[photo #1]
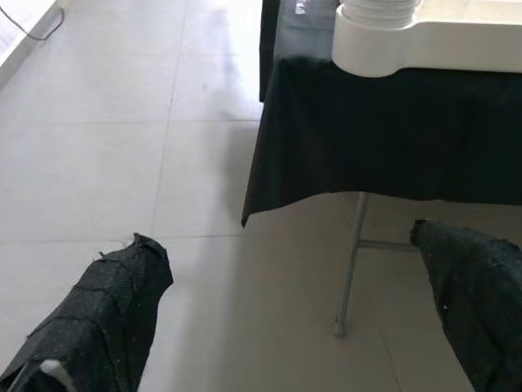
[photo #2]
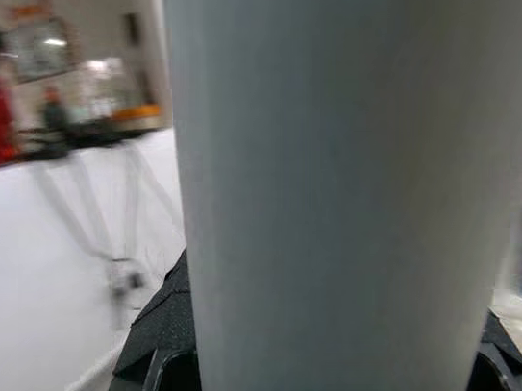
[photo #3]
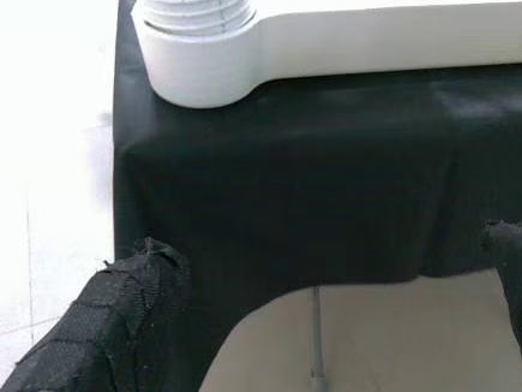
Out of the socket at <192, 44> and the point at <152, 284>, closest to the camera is the point at <152, 284>.
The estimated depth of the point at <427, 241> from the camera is 32.3 cm.
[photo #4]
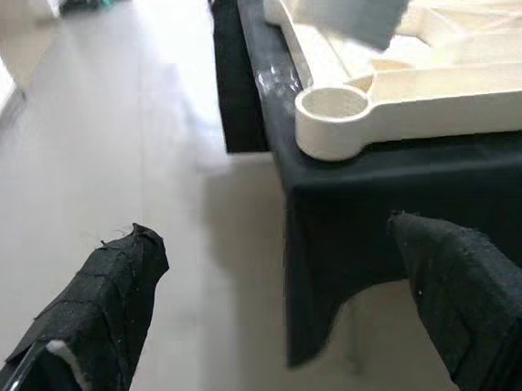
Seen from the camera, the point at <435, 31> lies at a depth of 49.9 cm.
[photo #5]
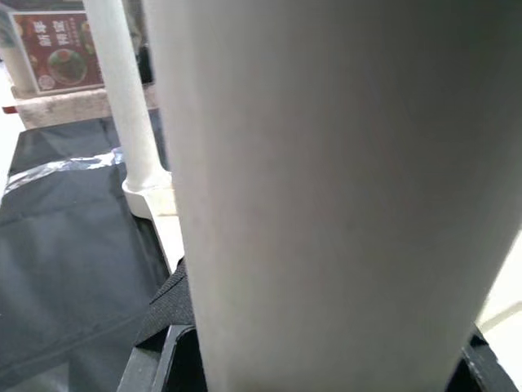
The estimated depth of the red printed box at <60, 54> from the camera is 84.8 cm.
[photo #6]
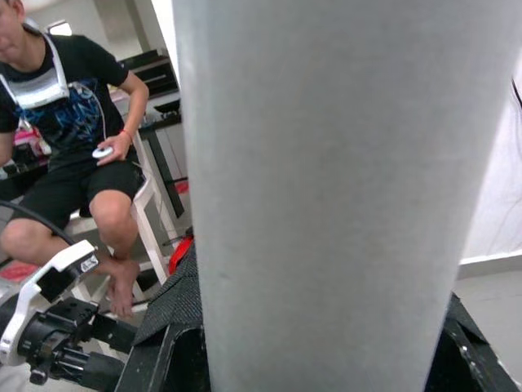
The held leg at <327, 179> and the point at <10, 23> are 123.2 cm apart.
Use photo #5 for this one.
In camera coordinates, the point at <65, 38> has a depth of 84.1 cm.
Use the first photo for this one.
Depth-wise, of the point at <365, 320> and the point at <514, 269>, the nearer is the point at <514, 269>.
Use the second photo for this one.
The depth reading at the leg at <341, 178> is 4.6 cm.
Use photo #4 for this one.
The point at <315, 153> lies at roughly 32.3 cm from the camera.
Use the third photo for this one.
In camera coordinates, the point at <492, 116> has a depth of 27.1 cm.
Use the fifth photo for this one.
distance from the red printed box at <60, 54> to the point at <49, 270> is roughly 78.7 cm
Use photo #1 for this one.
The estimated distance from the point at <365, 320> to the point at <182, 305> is 42.9 cm.
